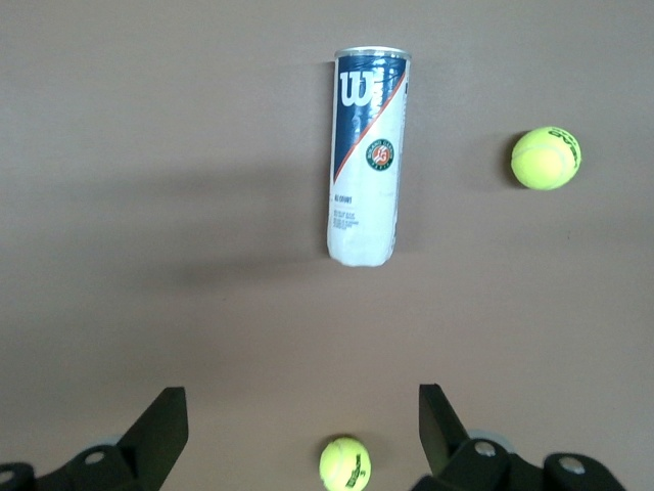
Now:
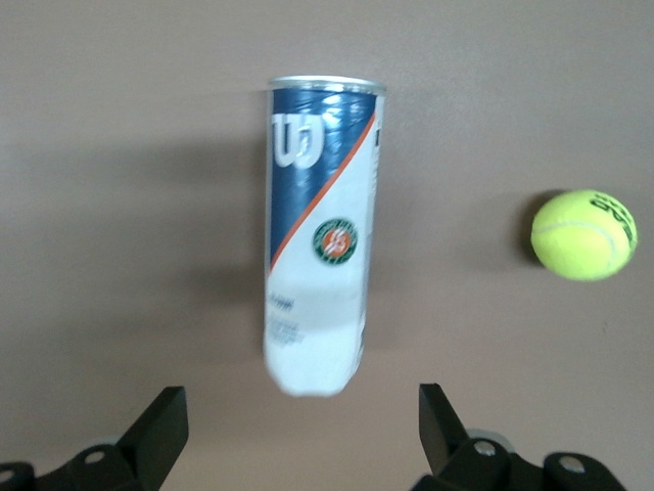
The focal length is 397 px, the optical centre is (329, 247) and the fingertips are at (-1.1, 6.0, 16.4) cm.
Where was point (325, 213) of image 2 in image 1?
[374, 135]
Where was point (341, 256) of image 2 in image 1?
[384, 164]
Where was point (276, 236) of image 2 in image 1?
[340, 154]
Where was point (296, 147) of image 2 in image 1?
[356, 93]
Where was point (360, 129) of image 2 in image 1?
[396, 81]
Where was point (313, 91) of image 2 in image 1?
[366, 56]
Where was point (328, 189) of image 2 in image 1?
[376, 119]
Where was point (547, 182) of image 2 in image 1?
[521, 125]
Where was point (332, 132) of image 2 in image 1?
[379, 82]
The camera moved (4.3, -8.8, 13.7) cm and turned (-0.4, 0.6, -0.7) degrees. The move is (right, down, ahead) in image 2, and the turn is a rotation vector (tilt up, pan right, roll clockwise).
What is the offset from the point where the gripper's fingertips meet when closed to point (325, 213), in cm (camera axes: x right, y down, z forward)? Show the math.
Match in image 1: (374, 135)
Lens distortion: small
Corrected for the turn = (374, 135) rotated by (0.4, -0.6, 0.7) degrees = (371, 133)
Disparity in y = 133 - 213 = -80 px
Pixels from centre = 133 - 247 = -114 px
Depth = (focal length * move down - pixels from centre * move ahead) / disparity = (397 * (-8.8) - (-114) * 13.7) / (-80) = (-3493.6 - (-1561.8)) / (-80) = -1931.8 / (-80) = 24.1 cm
Right of the camera = (x - centre x) * depth / focal length = (325 - 329) * 24.1 / 397 = -0.2 cm
Down from the camera = (y - centre y) * depth / focal length = (213 - 247) * 24.1 / 397 = -2.1 cm
From the fingertips = (right, down, depth) - fingertips = (-0.2, -2.1, 24.1) - (-1.1, 6.0, 16.4) = (0.9, -8.1, 7.7) cm
Is that point where the fingertips would close? no
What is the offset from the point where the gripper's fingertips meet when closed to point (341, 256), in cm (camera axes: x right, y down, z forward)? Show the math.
Match in image 1: (384, 164)
Lens distortion: small
Corrected for the turn = (384, 164) rotated by (0.4, -0.6, 0.7) degrees = (381, 162)
Disparity in y = 162 - 256 = -94 px
Pixels from centre = 162 - 247 = -85 px
Depth = (focal length * move down - pixels from centre * move ahead) / disparity = (397 * (-8.8) - (-85) * 13.7) / (-94) = (-3493.6 - (-1164.5)) / (-94) = -2329.1 / (-94) = 24.8 cm
Right of the camera = (x - centre x) * depth / focal length = (341 - 329) * 24.8 / 397 = 0.7 cm
Down from the camera = (y - centre y) * depth / focal length = (256 - 247) * 24.8 / 397 = 0.6 cm
From the fingertips = (right, down, depth) - fingertips = (0.7, 0.6, 24.8) - (-1.1, 6.0, 16.4) = (1.8, -5.4, 8.4) cm
Is that point where the fingertips would close? no
